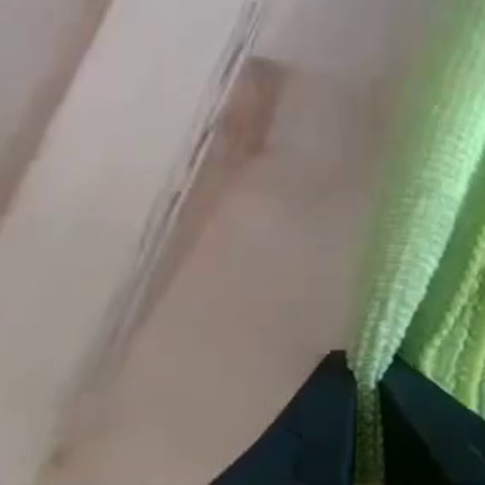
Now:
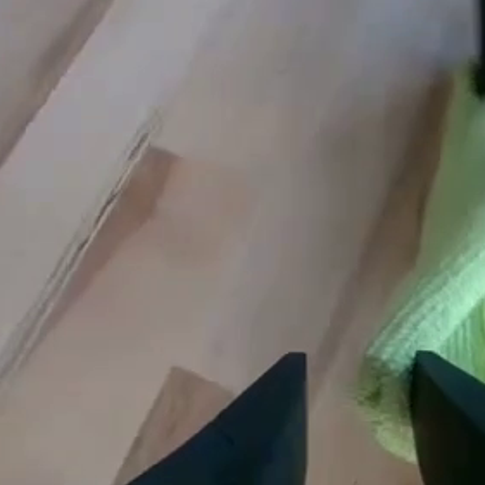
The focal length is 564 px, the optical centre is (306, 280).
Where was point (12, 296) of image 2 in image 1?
[94, 274]
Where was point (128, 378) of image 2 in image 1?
[258, 375]
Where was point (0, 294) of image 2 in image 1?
[78, 273]
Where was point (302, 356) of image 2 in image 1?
on the gripper
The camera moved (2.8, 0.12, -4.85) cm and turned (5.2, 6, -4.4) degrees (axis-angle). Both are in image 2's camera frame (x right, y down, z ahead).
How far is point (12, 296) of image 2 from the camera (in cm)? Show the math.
Same point in image 1: (94, 274)
Lens distortion: small
Without the rotation = (94, 274) rotated by (-5.2, -6, 4.4) degrees = (22, 307)
Parallax in y = 307 - 296 = 11 px
Pixels from centre = 307 - 280 = 27 px
Depth = (focal length * move down - pixels from centre * move ahead) / parallax = (564 * 0.12 - 27 * (-4.85)) / 11 = (67.68 - (-130.95)) / 11 = 198.63 / 11 = 18.1 cm
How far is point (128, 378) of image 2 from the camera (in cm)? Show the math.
Same point in image 1: (258, 375)
Lens distortion: small
Without the rotation = (258, 375) rotated by (-5.2, -6, 4.4) degrees = (187, 424)
Parallax in x = 187 - 128 = 59 px
Pixels from centre = 187 - 306 = -119 px
Depth = (focal length * move right - pixels from centre * move ahead) / parallax = (564 * 2.8 - (-119) * (-4.85)) / 59 = (1579.2 - 577.15) / 59 = 1002.05 / 59 = 17.0 cm
